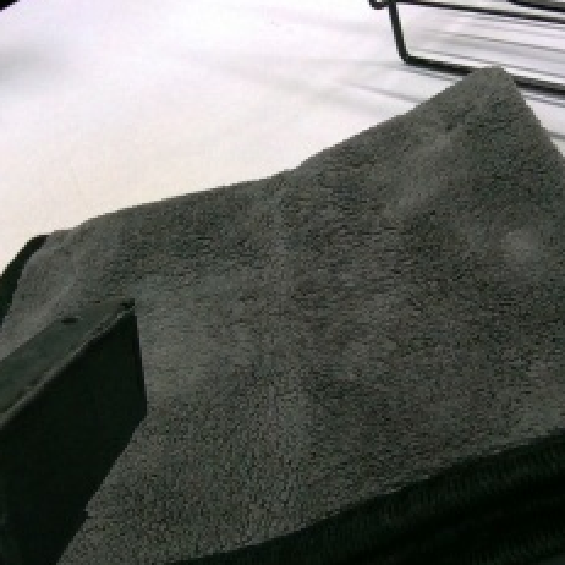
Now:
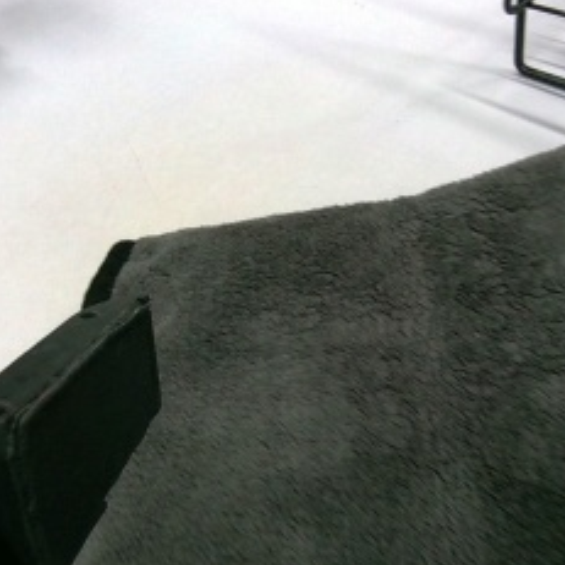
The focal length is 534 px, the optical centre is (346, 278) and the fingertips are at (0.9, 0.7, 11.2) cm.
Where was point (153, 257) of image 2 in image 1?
[61, 243]
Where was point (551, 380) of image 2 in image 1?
[375, 298]
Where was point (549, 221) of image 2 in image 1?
[389, 172]
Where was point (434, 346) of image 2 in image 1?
[284, 284]
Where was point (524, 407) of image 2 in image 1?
[351, 322]
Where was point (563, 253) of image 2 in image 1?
[401, 196]
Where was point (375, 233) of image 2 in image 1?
[250, 202]
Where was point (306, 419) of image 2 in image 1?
[171, 354]
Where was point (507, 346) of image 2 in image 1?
[342, 275]
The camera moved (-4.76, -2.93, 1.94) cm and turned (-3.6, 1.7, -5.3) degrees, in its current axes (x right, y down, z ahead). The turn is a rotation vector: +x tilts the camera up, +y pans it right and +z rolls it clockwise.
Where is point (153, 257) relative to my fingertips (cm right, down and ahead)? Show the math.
Match in image 1: (61, 243)
Lens distortion: small
With the camera's turn undone = (61, 243) rotated by (3.6, -1.7, 5.3) degrees = (44, 181)
Disparity in x = 44 - 153 = -109 px
Pixels from centre = 44 - 346 = -302 px
Depth = (focal length * move right - pixels from centre * move ahead) / disparity = (534 * (-4.76) - (-302) * 1.94) / (-109) = (-2541.84 - (-585.88)) / (-109) = -1955.96 / (-109) = 17.9 cm
Right of the camera = (x - centre x) * depth / focal length = (153 - 346) * 17.9 / 534 = -6.5 cm
Down from the camera = (y - centre y) * depth / focal length = (257 - 278) * 17.9 / 534 = -0.7 cm
From the fingertips = (right, down, depth) - fingertips = (-6.5, -0.7, 17.9) - (0.9, 0.7, 11.2) = (-7.4, -1.4, 6.7) cm
Between the fingers? no
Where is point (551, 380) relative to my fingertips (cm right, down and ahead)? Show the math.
Match in image 1: (375, 298)
Lens distortion: small
With the camera's turn undone = (375, 298) rotated by (3.6, -1.7, 5.3) degrees = (359, 266)
Disparity in x = 359 - 551 = -192 px
Pixels from centre = 359 - 346 = 13 px
Depth = (focal length * move right - pixels from centre * move ahead) / disparity = (534 * (-4.76) - 13 * 1.94) / (-192) = (-2541.84 - 25.22) / (-192) = -2567.06 / (-192) = 13.4 cm
Right of the camera = (x - centre x) * depth / focal length = (551 - 346) * 13.4 / 534 = 5.1 cm
Down from the camera = (y - centre y) * depth / focal length = (380 - 278) * 13.4 / 534 = 2.6 cm
From the fingertips = (right, down, depth) - fingertips = (5.1, 2.6, 13.4) - (0.9, 0.7, 11.2) = (4.2, 1.9, 2.2) cm
Between the fingers? no
